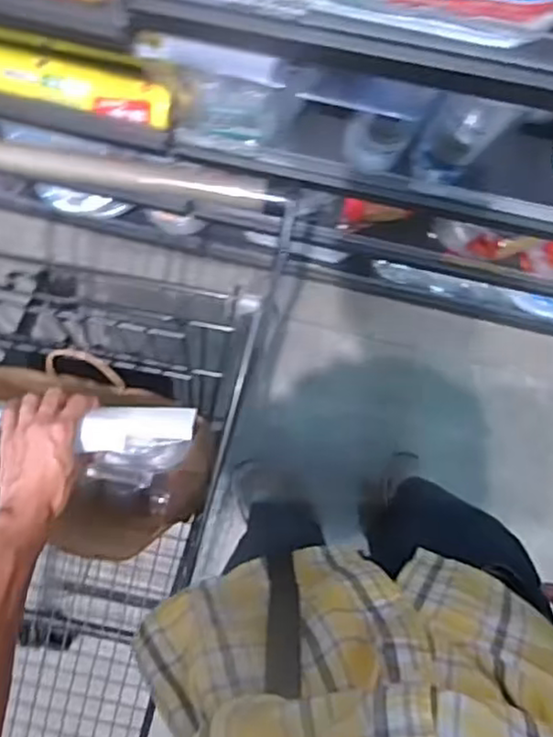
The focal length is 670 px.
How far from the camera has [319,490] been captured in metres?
1.49

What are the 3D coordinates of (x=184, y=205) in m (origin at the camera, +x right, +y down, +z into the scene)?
(-0.151, -0.268, 1.061)

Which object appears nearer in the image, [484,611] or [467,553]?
[484,611]

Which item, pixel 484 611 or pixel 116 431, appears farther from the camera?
pixel 116 431

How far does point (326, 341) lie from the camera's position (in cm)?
146.9

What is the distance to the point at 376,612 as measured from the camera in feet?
1.72

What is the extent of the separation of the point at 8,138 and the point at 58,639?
75.5cm

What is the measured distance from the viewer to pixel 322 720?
0.40m

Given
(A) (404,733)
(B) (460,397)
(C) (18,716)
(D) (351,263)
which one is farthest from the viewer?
(B) (460,397)

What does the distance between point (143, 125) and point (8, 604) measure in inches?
20.08

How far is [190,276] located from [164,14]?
3.298 feet

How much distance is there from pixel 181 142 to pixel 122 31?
0.805 feet

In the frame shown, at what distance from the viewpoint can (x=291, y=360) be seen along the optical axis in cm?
146.3

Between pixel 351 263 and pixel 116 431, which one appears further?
pixel 351 263

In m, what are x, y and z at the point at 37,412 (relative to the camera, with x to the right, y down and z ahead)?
(-0.233, 0.042, 0.637)

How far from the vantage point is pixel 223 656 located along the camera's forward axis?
494 millimetres

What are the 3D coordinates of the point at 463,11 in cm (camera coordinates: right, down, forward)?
(12.5, -24.0, 44.0)

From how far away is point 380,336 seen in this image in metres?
1.47

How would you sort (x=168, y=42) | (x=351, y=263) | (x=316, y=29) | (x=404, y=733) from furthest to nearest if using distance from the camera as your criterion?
(x=351, y=263)
(x=168, y=42)
(x=316, y=29)
(x=404, y=733)

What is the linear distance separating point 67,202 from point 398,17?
84.9 centimetres

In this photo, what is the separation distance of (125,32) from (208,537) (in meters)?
1.11

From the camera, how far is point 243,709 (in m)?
0.42

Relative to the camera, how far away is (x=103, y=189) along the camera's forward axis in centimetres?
112.4
